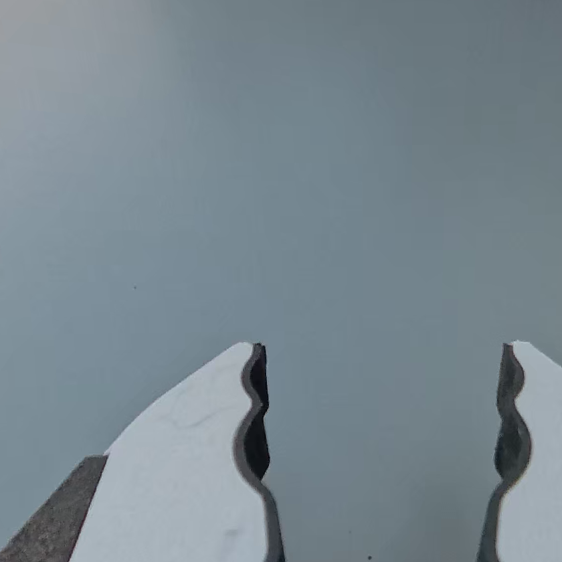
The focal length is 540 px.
Q1. How much more distant than point (120, 498) is point (338, 108)?
A1. Approx. 0.194 metres.

Q2. distance point (120, 498) and point (407, 70)
A2. Approx. 0.268 metres.

Q3. Distance from camera: which is greater, point (47, 193) or point (407, 70)?
A3. Point (407, 70).

Q4. Please compute the straight-line distance between point (66, 319) and point (47, 193).
A4. Approx. 0.063 metres.

Q5. What is the distance between the camera and point (114, 78)?
A5. Approx. 0.292 metres.

Q6. From this vantage point, how far off is point (66, 319)?
A6. Approx. 0.206 metres.

